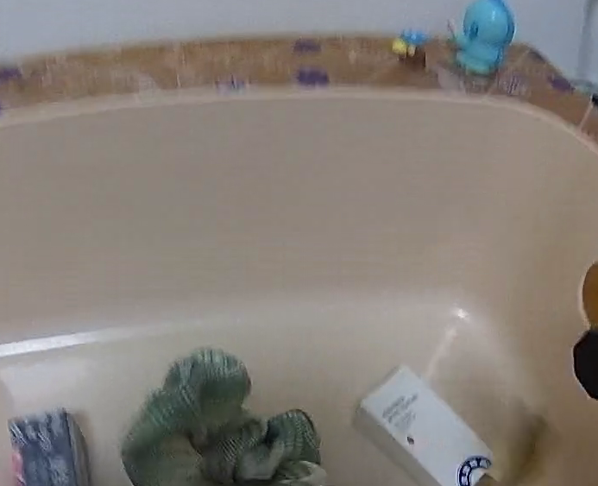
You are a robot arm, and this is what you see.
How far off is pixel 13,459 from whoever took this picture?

24.0 centimetres

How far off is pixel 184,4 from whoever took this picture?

52.0 centimetres

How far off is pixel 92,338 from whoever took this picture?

28.5 centimetres

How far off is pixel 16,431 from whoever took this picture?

22.5 centimetres

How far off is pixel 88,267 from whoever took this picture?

26.5 centimetres

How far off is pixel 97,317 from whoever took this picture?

28.4 centimetres

